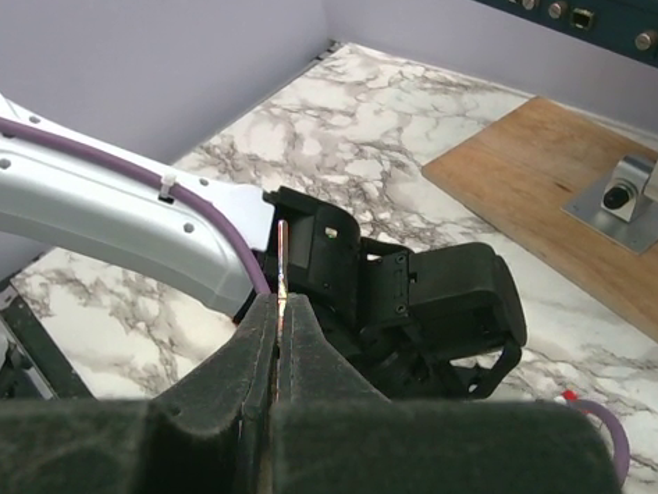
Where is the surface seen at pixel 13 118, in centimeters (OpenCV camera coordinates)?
(-15.9, -6.4, 26.5)

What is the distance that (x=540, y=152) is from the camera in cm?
71.9

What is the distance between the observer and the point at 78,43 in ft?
2.37

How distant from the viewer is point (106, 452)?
0.03 m

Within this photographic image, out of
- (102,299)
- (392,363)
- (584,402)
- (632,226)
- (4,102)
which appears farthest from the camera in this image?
(102,299)

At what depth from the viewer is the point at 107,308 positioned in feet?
2.25

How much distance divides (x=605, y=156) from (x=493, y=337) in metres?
0.48

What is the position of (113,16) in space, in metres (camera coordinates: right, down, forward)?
(-0.301, -0.322, 0.739)

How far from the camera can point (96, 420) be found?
3.3 cm

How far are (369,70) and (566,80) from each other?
321 mm

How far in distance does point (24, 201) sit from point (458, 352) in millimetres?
250

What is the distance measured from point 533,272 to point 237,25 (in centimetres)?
61.7

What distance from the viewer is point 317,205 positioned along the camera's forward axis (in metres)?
0.32

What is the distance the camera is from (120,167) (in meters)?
0.28

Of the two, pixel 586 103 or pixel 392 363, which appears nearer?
pixel 392 363

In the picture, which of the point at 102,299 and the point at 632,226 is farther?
the point at 102,299

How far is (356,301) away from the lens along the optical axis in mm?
305

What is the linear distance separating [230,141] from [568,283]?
0.54 m

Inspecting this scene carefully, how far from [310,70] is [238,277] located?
765 millimetres

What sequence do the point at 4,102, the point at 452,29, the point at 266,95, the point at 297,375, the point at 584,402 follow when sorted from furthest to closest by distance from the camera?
the point at 266,95 > the point at 452,29 > the point at 584,402 > the point at 4,102 > the point at 297,375

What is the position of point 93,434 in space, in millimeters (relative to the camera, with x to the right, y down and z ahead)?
(-14, 11, 33)

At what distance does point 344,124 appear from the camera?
85.1cm
